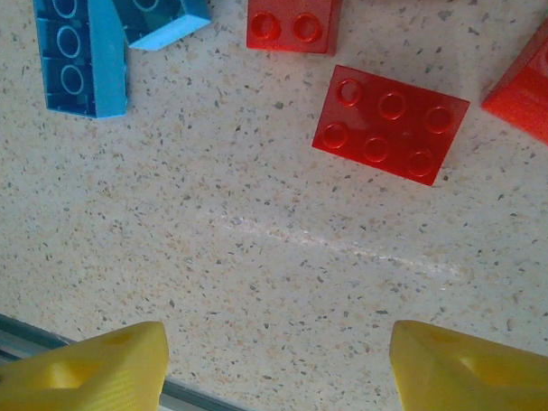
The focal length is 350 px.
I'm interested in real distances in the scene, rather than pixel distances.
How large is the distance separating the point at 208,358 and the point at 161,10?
194mm

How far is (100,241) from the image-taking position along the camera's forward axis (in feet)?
0.725

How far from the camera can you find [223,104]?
0.545 ft

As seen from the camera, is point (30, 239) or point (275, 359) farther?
point (30, 239)

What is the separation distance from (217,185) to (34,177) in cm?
12.9

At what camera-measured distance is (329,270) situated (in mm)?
176

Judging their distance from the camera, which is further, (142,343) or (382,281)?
(382,281)

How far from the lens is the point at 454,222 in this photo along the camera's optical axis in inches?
5.89

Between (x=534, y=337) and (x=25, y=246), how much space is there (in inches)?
12.04

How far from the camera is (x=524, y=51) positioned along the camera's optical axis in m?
0.121

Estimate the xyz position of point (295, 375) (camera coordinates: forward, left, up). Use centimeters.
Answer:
(20.5, -1.3, -9.9)

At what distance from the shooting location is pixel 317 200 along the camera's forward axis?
0.166m

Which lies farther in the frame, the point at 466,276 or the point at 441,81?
the point at 466,276

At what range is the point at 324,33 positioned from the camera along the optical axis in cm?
12.5

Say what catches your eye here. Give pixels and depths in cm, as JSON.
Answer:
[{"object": "six-stud red brick", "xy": [391, 125], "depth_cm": 12.5}]

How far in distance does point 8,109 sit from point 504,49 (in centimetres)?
25.7

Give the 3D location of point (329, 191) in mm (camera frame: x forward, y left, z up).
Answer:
(163, -26, 7)

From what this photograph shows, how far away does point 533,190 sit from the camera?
0.136 m
